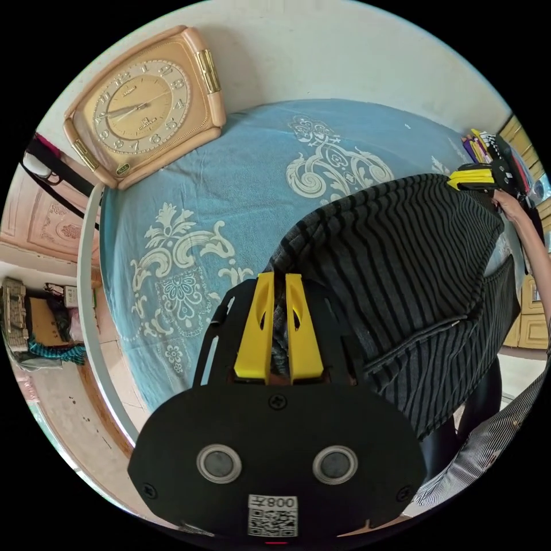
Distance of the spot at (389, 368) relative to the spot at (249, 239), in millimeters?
I'd say 373 mm.
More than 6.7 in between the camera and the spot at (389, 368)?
yes
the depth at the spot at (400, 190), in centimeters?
About 25.3 cm.
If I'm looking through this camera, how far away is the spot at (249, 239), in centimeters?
About 30.9 cm from the camera.
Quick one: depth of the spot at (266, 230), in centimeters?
I'd say 30.8 cm.
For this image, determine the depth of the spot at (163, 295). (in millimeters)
Roughly 306 mm.
